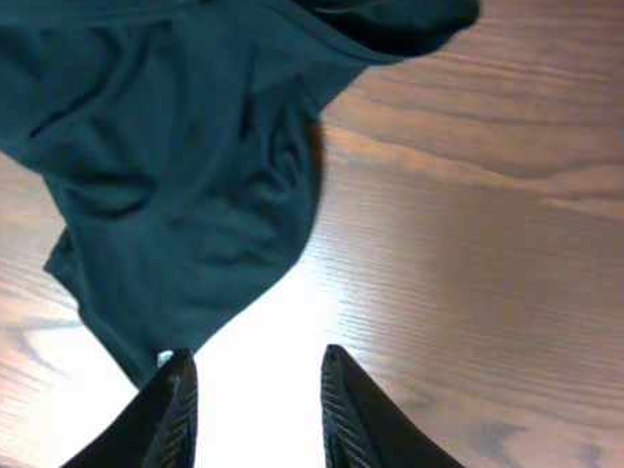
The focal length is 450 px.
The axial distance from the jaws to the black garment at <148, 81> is 27.5 cm.
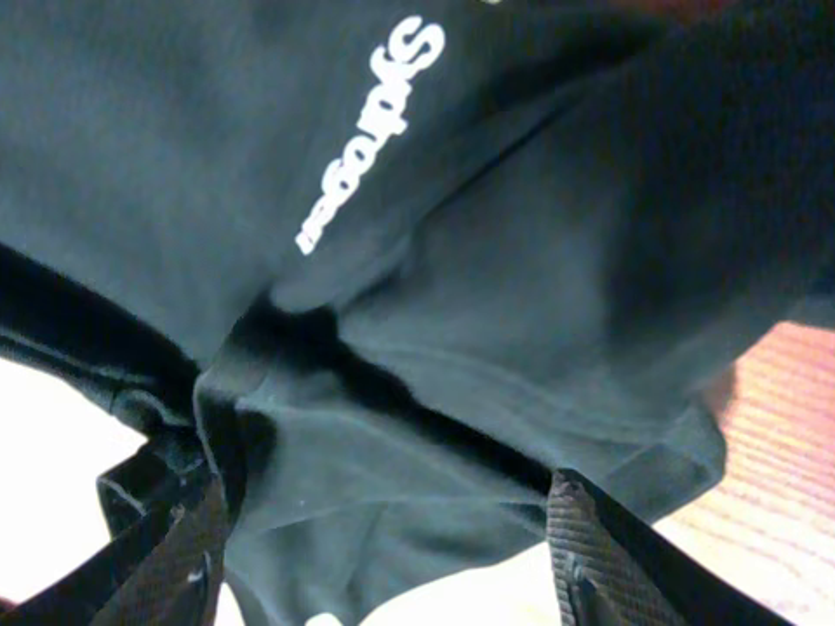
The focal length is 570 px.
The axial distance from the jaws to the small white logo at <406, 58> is 7.7 cm.
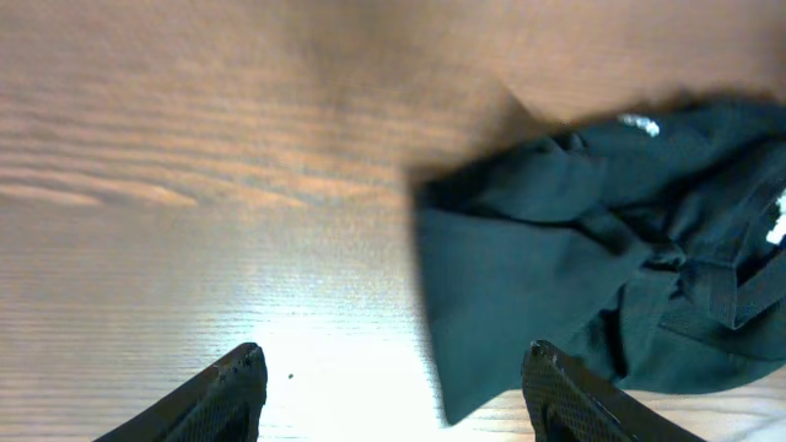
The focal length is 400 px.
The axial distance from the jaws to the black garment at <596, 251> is 19.1 cm.
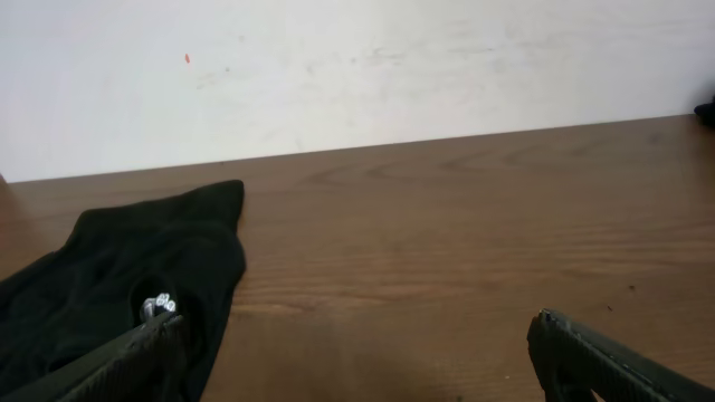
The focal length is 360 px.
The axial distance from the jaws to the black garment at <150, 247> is 23.6 cm.
